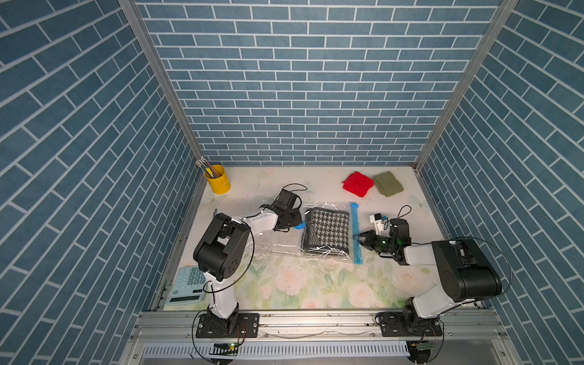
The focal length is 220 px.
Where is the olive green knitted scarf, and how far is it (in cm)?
(386, 182), 110.1 cm
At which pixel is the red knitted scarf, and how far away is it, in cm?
(358, 184), 110.1 cm
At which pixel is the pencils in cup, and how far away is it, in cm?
(203, 162), 101.8 cm
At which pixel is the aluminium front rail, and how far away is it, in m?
(481, 338), 0.754 m
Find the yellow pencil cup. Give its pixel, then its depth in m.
(220, 185), 1.055 m
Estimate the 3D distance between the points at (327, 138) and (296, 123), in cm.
18.0
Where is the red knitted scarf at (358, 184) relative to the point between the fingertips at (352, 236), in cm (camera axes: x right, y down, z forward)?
6.5, -21.9, 17.0
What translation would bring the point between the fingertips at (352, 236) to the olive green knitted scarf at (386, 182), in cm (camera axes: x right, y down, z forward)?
20.4, -22.5, 17.0
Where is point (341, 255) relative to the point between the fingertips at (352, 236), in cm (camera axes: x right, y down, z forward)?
-5.7, 6.3, -5.2
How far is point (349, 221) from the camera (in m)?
0.979
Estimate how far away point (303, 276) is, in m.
0.856
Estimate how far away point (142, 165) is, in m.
0.779
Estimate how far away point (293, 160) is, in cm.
125.0
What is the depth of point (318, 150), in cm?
118.7
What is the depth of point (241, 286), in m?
0.833
